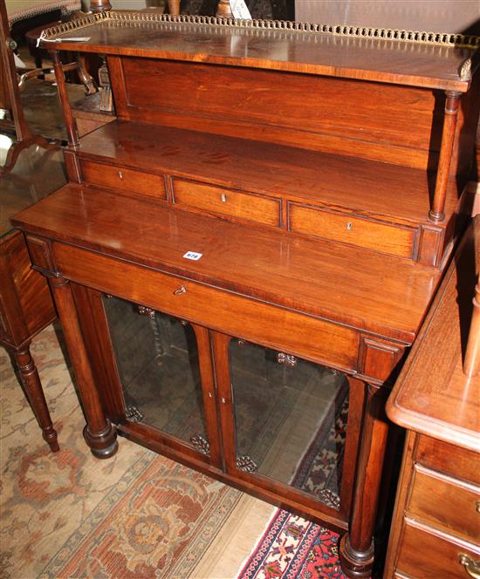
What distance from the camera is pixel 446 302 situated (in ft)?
4.16

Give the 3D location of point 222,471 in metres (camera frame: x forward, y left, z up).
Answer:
(1.88, 0.05, -0.56)

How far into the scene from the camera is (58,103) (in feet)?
8.07

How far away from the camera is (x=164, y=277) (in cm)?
149

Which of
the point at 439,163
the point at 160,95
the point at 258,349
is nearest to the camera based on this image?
the point at 439,163

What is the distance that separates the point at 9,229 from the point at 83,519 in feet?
3.04

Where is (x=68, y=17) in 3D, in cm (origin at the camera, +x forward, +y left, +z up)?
(338, 95, 151)

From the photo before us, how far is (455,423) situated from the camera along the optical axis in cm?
102

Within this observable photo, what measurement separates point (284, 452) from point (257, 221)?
68cm

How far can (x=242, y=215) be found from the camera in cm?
155

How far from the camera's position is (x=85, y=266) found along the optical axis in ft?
5.37

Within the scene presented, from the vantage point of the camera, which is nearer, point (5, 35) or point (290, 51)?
point (290, 51)

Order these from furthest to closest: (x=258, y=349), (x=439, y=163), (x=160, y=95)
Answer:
(x=160, y=95) → (x=258, y=349) → (x=439, y=163)

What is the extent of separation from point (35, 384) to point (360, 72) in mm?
1411

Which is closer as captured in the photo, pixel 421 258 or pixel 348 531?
pixel 421 258

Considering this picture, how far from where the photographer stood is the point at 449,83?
45.2 inches

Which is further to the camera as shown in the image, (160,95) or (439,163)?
(160,95)

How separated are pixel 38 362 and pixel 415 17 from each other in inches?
75.8

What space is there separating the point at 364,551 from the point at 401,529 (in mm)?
481

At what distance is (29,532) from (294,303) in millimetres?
1217

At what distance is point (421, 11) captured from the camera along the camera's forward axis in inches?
59.8

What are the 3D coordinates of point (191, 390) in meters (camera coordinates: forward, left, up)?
(1.79, 0.14, -0.29)

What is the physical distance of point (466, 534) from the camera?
45.4 inches
